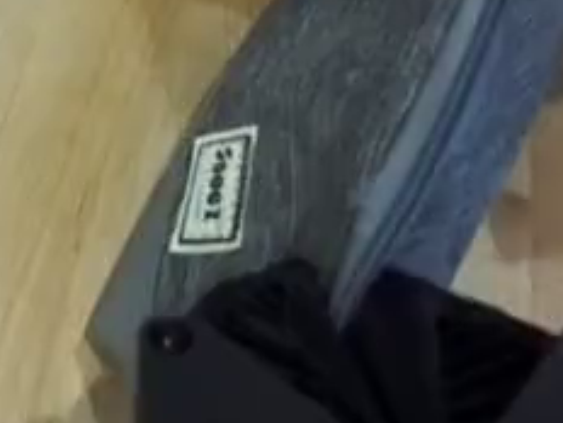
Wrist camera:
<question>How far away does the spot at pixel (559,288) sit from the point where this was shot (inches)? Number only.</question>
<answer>12.5</answer>
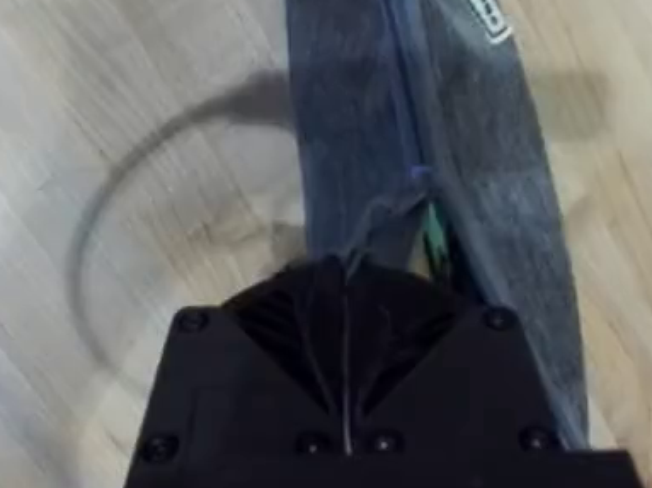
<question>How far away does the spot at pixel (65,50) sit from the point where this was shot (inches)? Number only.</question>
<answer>10.5</answer>
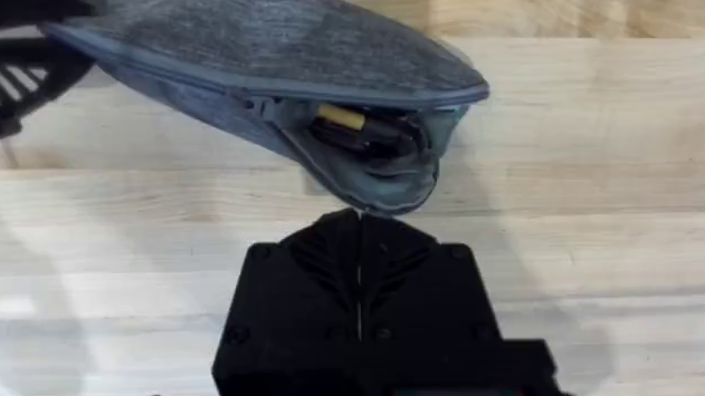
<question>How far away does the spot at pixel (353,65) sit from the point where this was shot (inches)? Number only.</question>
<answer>7.9</answer>
